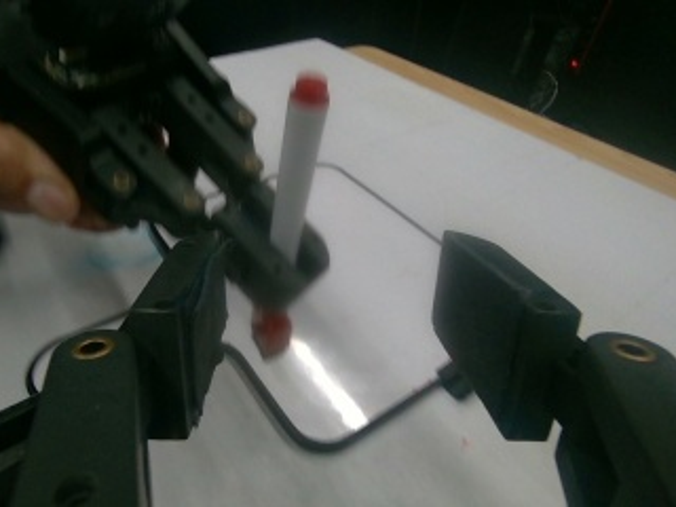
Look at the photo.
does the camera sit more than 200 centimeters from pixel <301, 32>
no
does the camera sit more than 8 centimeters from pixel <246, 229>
yes
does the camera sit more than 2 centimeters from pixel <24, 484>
yes
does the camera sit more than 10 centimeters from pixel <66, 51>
yes
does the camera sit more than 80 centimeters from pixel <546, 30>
yes
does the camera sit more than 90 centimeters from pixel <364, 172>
no
